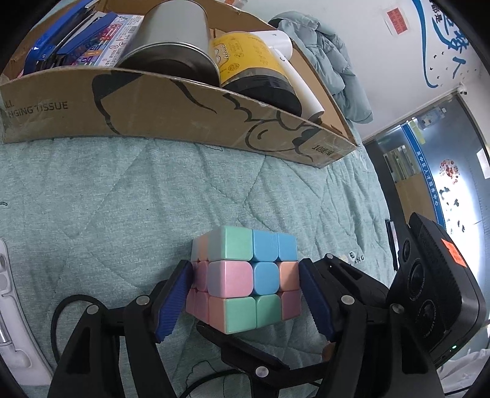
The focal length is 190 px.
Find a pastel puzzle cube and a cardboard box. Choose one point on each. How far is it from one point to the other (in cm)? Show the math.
Pastel puzzle cube: pixel (245, 279), depth ≈ 9.8 cm
Cardboard box: pixel (190, 103), depth ≈ 12.2 cm
Offset across the image ≈ 12.6 cm
Depth offset = 12.2 - 9.8 = 2.4 cm
Total distance = sqrt(offset across the image^2 + depth offset^2) = sqrt(12.6^2 + 2.4^2) = 12.8 cm
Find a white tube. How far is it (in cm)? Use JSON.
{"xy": [293, 70], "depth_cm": 19.0}
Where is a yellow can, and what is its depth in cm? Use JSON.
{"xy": [251, 61], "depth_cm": 13.2}
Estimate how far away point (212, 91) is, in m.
0.116
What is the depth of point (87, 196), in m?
0.098
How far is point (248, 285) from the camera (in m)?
0.098
